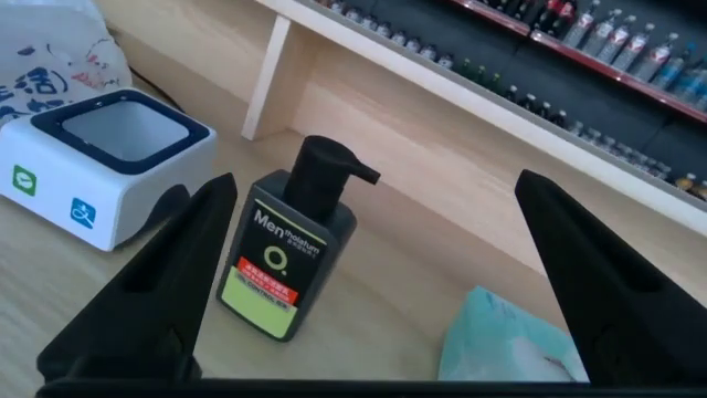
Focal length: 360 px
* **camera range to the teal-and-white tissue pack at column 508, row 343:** 23.1 centimeters
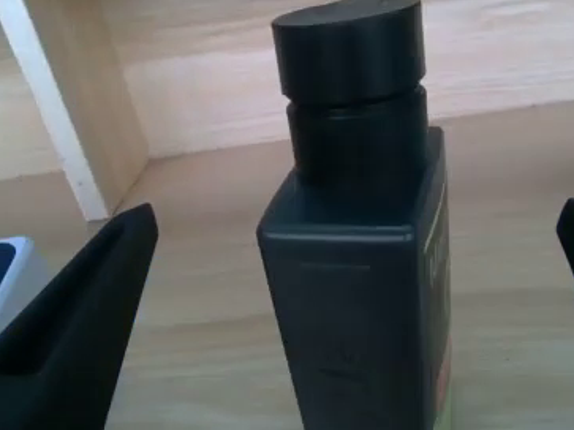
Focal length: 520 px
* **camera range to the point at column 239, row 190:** 36.9 centimeters
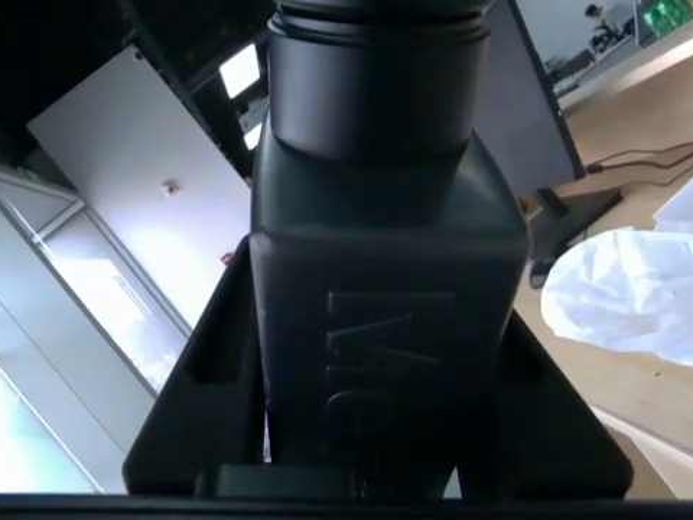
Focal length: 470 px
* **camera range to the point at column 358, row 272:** 6.1 centimeters
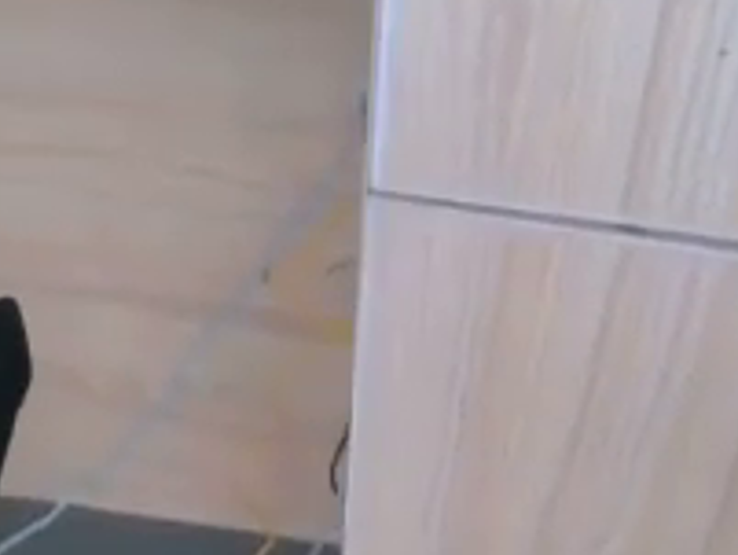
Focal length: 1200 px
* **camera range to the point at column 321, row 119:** 98.9 centimeters
